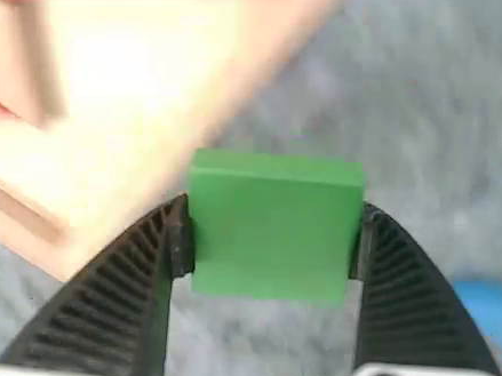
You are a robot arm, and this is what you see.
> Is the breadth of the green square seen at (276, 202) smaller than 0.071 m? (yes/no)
Yes.
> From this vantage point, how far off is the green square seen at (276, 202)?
11.6 cm.
